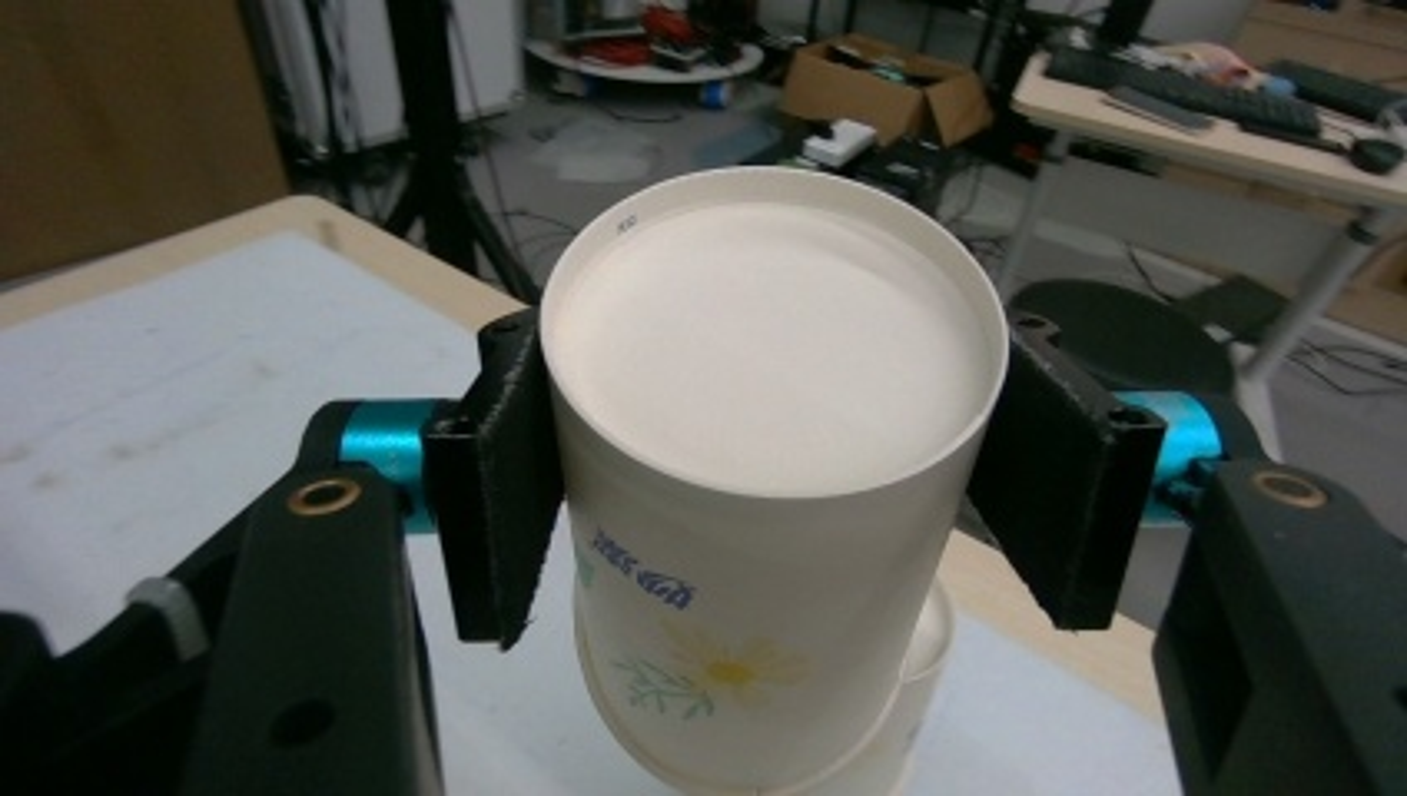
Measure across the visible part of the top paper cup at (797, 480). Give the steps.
True size: about 5.0 cm
Edges: (565, 480), (967, 480)
Size in the image = 967 - 565 = 402 px
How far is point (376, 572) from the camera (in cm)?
6.1
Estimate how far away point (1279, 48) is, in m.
1.737
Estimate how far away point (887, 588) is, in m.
0.093
